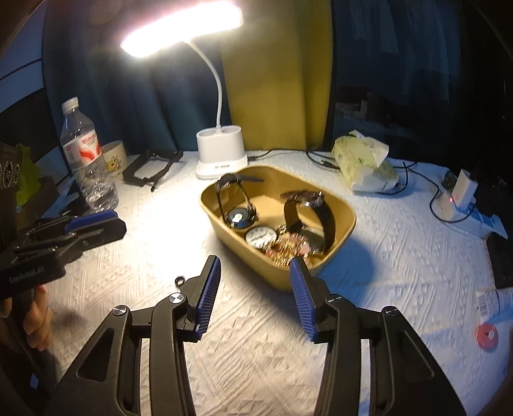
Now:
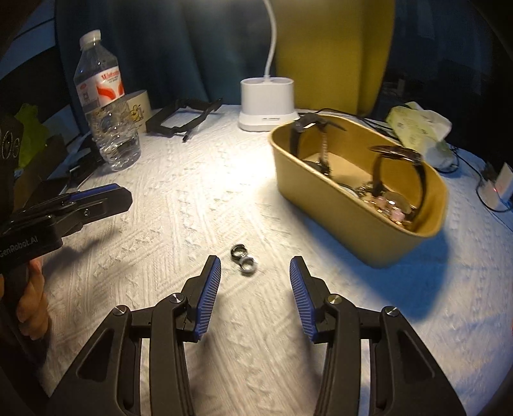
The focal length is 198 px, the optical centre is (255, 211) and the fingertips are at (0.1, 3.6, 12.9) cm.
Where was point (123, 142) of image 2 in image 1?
[104, 194]
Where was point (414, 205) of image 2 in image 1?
[323, 239]
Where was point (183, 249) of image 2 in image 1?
[145, 279]
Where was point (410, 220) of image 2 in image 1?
[321, 252]
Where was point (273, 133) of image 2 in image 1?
[202, 194]
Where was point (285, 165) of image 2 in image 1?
[210, 219]
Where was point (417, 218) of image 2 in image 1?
[328, 249]
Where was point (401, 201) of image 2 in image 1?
[317, 236]
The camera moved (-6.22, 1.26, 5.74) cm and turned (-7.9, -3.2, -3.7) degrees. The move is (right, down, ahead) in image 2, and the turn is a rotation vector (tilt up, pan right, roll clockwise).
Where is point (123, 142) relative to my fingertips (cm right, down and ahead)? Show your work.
Match in image 1: (104, 194)
Lens distortion: too large to triangulate
Estimated depth ≈ 22.9 cm
Right of the camera ≈ -19.3 cm
Down from the camera ≈ -10.2 cm
Offset = (right, down, depth) - fingertips = (-19.3, -10.2, 22.9) - (0.1, 3.6, 12.9) = (-19.4, -13.8, 10.0) cm
Between the fingers? no
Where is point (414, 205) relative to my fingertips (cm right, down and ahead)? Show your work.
Match in image 1: (323, 239)
Lens distortion: too large to triangulate
Estimated depth ≈ 15.8 cm
Right of the camera ≈ 16.8 cm
Down from the camera ≈ -0.6 cm
Offset = (right, down, depth) - fingertips = (16.8, -0.6, 15.8) - (0.1, 3.6, 12.9) = (16.7, -4.2, 2.9) cm
Between the fingers? no
